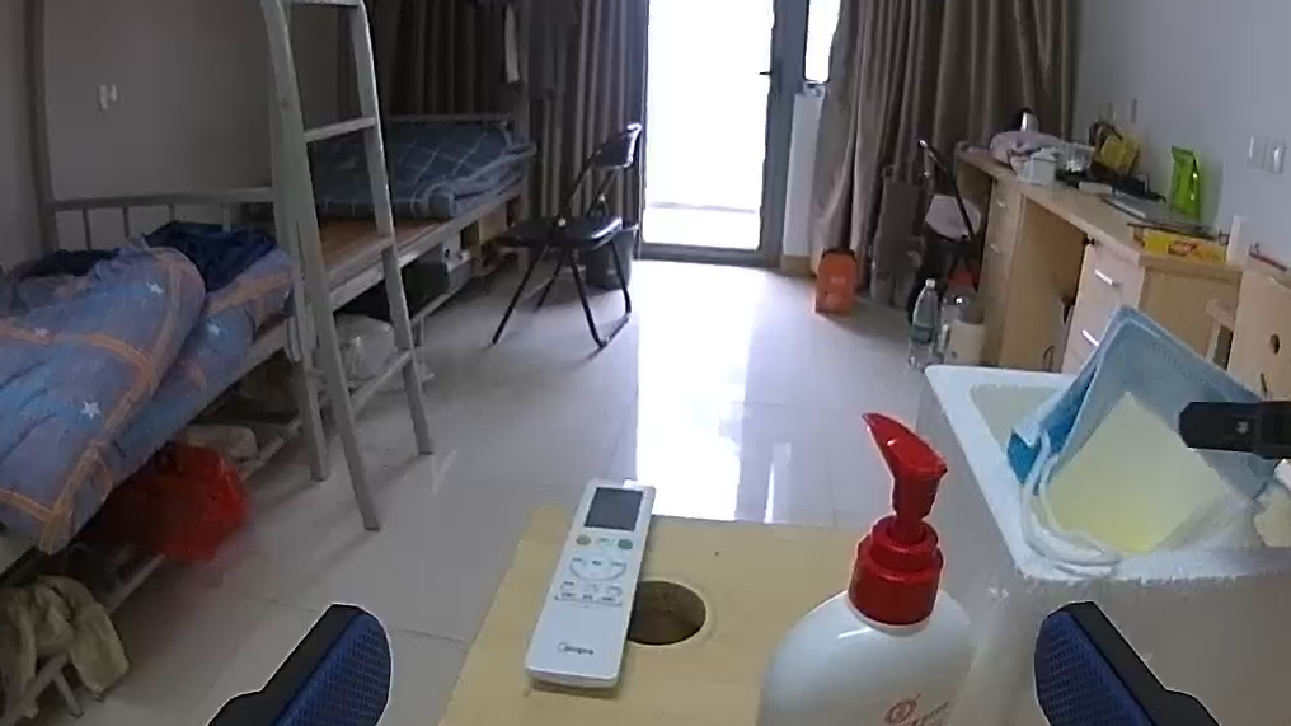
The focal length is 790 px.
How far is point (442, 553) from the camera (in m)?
1.627
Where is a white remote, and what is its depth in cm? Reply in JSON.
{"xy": [580, 636], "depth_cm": 39.0}
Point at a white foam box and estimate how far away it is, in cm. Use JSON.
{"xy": [1244, 630], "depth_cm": 22.9}
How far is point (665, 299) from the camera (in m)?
3.327
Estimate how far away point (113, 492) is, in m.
1.301
